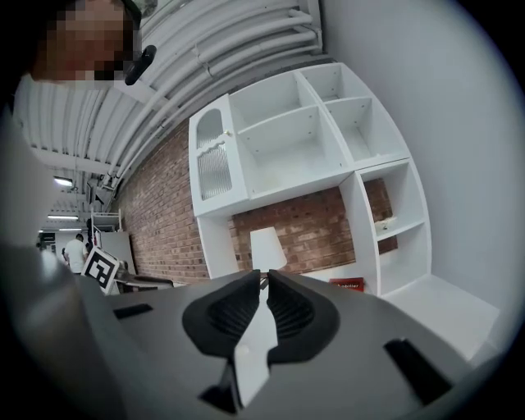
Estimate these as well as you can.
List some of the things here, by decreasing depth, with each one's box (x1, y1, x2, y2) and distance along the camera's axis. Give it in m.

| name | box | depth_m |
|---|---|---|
| white cabinet | [189, 63, 431, 295] | 0.620 |
| red box | [329, 277, 364, 292] | 0.437 |

